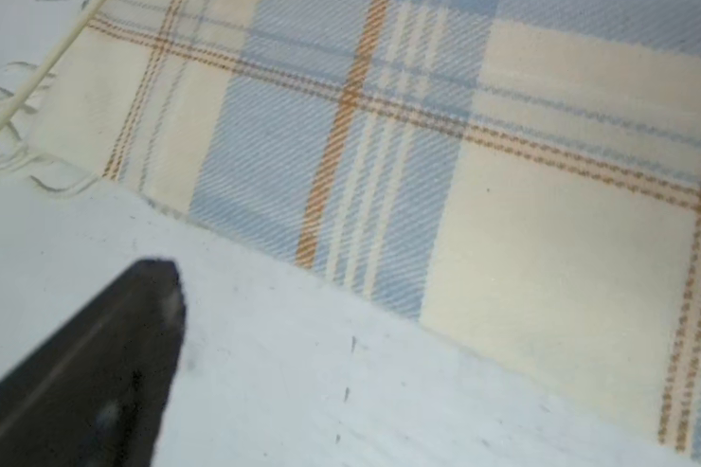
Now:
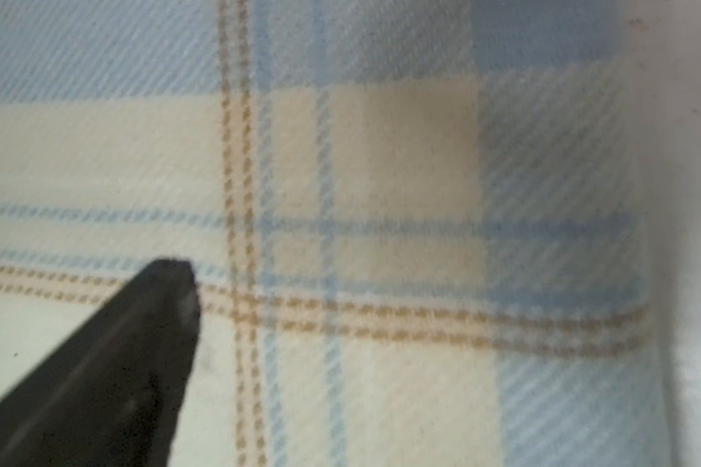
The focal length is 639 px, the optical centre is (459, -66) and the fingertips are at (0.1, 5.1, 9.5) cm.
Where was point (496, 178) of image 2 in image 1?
out of view
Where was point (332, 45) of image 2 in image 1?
out of view
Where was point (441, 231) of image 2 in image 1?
out of view
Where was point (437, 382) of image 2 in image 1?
out of view
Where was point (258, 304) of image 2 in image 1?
out of view
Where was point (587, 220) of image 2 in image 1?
out of view
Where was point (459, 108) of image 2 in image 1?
out of view
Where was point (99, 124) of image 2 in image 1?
[607, 56]
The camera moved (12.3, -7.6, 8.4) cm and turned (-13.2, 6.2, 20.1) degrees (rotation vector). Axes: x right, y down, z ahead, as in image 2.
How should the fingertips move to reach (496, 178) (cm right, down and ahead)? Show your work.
Same point in image 1: out of view, so can't triangulate
Depth by eye ≈ 12.8 cm
Right of the camera ≈ 0.8 cm
Down from the camera ≈ 4.6 cm
Offset = (right, down, depth) - fingertips = (0.8, 4.6, 12.8) - (0.1, 5.1, 9.5) = (0.7, -0.5, 3.3) cm
If I closed now, would that point be between the fingertips? no
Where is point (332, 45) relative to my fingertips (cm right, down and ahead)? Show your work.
Same point in image 1: out of view, so can't triangulate
Depth by eye ≈ 14.1 cm
Right of the camera = (x - centre x) × depth / focal length = (332 - 459) × 14.1 / 639 = -2.8 cm
Down from the camera = (y - centre y) × depth / focal length = (45 - (-66)) × 14.1 / 639 = 2.4 cm
Offset = (right, down, depth) - fingertips = (-2.8, 2.4, 14.1) - (0.1, 5.1, 9.5) = (-2.9, -2.7, 4.6) cm
If I closed now, would that point be between the fingertips? no
